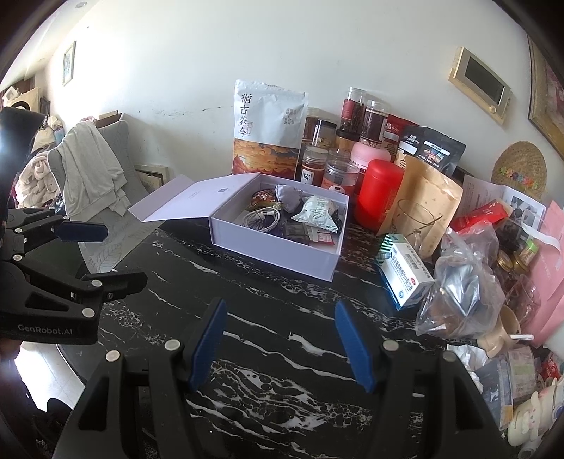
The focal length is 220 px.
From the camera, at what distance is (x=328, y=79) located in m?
0.500

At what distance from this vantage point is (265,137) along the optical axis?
473 millimetres

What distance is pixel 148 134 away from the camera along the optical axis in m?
0.816

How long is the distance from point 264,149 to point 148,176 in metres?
0.788

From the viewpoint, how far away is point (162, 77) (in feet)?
2.038

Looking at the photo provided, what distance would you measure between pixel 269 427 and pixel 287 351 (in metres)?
0.105

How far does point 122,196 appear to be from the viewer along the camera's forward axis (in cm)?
77.5

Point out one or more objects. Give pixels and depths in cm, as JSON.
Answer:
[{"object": "white box", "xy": [271, 254], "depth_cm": 35.9}, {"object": "blue-white medicine box", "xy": [405, 272], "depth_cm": 30.2}]

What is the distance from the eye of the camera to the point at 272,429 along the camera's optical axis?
0.571ft

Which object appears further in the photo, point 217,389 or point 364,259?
point 364,259

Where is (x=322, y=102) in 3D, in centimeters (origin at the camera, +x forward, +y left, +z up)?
(55.1, -12.9, 43.1)

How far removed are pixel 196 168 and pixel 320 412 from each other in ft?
3.056

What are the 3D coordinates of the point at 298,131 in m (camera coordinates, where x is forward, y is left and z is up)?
(0.456, -0.043, 0.261)

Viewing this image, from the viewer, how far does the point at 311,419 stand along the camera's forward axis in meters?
0.187

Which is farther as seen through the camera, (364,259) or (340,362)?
(364,259)

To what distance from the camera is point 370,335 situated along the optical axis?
0.276 ft

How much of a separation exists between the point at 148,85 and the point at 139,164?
17.10 inches

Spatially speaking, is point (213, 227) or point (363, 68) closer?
point (213, 227)
